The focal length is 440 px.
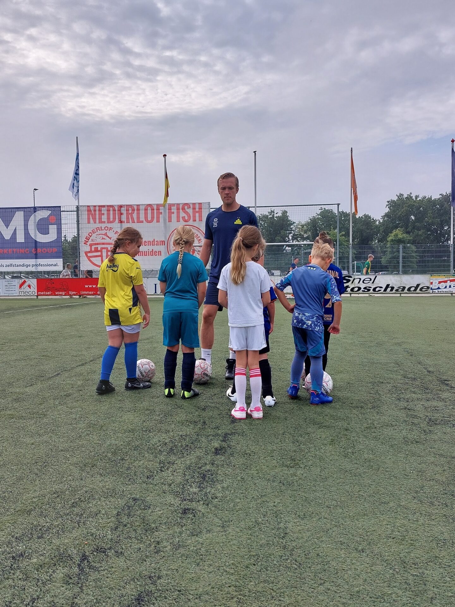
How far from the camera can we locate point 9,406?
3998mm

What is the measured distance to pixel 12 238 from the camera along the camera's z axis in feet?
72.6

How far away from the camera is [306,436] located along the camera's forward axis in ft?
10.5

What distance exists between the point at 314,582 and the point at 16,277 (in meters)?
23.3

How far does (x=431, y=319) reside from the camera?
10.9 meters

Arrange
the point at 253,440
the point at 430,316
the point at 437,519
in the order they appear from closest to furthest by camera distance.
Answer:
1. the point at 437,519
2. the point at 253,440
3. the point at 430,316

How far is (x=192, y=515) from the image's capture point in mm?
2148

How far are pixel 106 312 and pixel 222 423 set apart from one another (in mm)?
1768

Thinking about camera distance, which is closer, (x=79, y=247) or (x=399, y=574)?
(x=399, y=574)

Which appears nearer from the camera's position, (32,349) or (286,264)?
(32,349)

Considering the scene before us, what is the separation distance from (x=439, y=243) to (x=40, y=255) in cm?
1900

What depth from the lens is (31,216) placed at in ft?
71.5

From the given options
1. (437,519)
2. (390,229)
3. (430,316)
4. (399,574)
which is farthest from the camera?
(390,229)

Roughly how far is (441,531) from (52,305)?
16.4 m

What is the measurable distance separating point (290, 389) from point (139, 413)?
57.6 inches

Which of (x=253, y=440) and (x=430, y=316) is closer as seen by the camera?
(x=253, y=440)

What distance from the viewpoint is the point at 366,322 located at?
10469 millimetres

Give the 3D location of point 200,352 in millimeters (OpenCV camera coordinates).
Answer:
(-421, 761, 6816)

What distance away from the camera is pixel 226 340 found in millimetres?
7988

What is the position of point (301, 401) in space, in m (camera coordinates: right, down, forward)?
(0.70, 0.93, 4.18)

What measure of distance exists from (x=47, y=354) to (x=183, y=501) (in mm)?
4974

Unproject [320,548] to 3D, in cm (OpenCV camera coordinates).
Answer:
(39, 104, 188)

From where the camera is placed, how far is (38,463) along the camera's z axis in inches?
109
